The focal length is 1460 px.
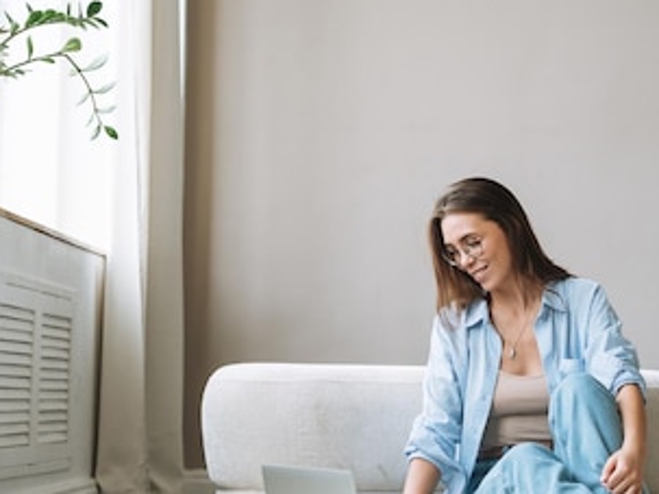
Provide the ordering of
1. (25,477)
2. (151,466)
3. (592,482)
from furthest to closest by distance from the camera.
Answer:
1. (151,466)
2. (25,477)
3. (592,482)

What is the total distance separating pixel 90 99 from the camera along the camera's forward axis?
383cm

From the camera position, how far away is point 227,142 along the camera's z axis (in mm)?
4136

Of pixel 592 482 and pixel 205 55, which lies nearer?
pixel 592 482

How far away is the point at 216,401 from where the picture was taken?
346 centimetres

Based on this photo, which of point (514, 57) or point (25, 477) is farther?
point (514, 57)

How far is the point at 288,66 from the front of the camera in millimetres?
4142

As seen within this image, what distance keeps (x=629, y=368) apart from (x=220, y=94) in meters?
1.94

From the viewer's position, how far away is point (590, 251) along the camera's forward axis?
4066mm

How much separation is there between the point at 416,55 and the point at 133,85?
2.87 ft

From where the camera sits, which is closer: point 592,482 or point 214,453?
point 592,482

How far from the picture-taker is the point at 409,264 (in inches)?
161

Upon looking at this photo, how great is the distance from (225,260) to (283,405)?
32.2 inches

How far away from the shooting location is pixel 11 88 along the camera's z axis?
3842mm

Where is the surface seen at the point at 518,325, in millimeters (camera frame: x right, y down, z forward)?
(350, 145, 2694)

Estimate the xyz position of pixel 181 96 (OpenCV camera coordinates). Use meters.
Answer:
(-0.39, -0.40, 3.85)

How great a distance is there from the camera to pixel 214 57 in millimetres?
4156

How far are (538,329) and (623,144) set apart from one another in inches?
61.9

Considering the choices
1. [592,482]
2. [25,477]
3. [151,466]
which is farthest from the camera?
[151,466]

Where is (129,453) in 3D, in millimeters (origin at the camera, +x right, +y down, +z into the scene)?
(-497, 514, 3643)

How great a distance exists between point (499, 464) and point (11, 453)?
41.7 inches

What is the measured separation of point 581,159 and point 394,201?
21.1 inches

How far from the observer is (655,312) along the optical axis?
13.2ft
